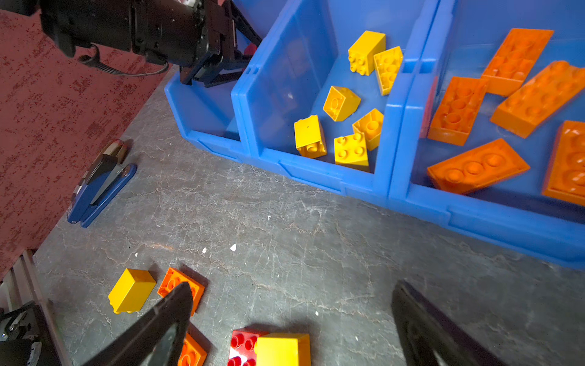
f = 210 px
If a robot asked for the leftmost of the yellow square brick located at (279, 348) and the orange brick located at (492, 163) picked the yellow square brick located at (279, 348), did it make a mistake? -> No.
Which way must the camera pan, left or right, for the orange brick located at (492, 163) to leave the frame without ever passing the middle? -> Left.
